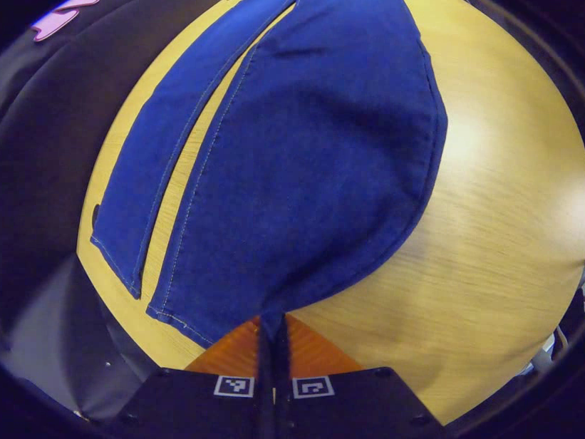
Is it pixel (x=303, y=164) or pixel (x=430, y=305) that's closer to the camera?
Pixel (x=430, y=305).
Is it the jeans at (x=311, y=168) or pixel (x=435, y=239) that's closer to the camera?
Pixel (x=435, y=239).
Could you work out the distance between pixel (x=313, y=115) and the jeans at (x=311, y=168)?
About 5.2 cm.
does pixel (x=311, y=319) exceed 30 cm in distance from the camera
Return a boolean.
False
